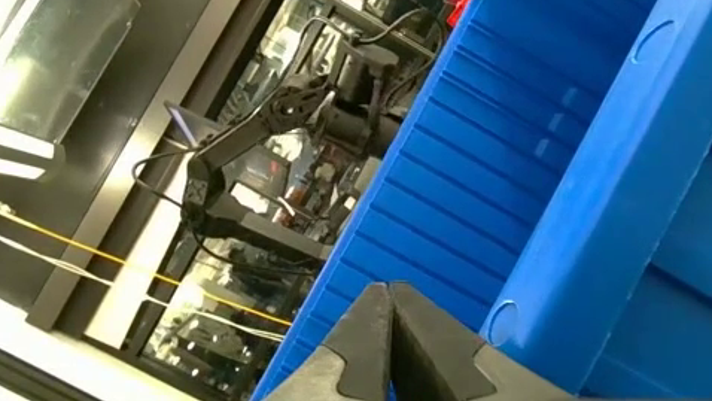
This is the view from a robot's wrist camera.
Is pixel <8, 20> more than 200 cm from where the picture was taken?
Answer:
Yep.
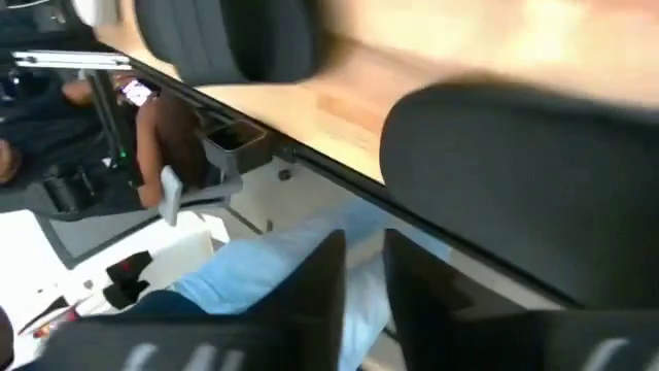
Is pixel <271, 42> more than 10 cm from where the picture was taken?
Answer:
Yep.
